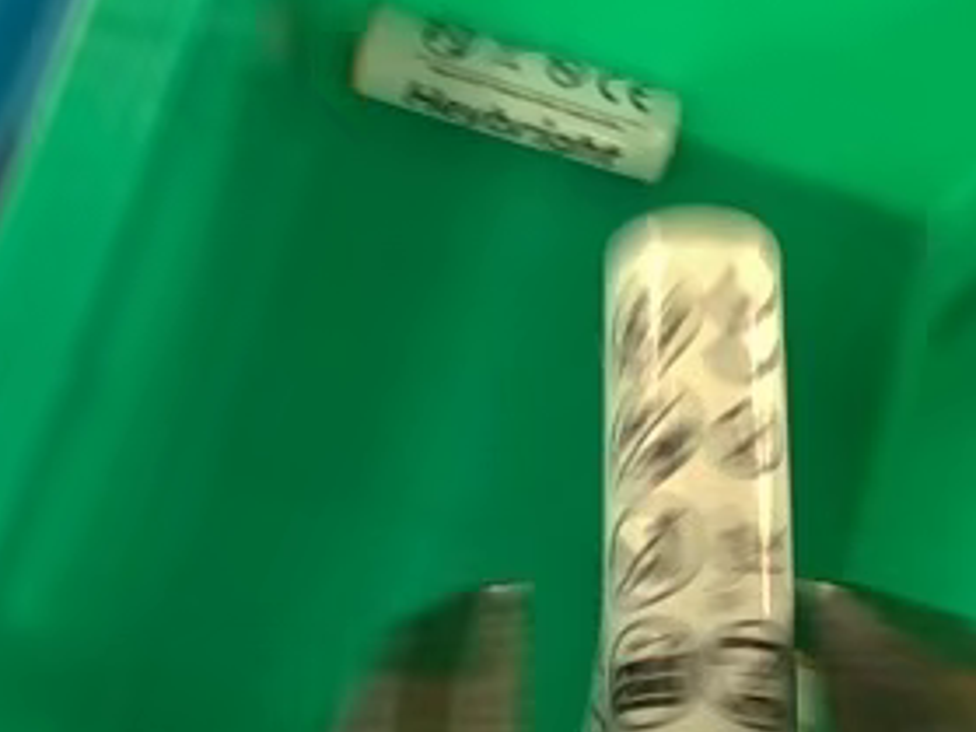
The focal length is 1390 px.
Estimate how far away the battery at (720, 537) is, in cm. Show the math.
True span ≈ 1.4 cm
Endpoints: (605, 539), (787, 536)
Apparent span = √((787 − 605)² + (539 − 536)²) = 182 px
Depth = focal length × true span ÷ apparent span = 1390 × 1.4 ÷ 182 = 10.7 cm
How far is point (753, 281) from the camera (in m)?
0.118
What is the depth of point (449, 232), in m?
0.216
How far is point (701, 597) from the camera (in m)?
0.103
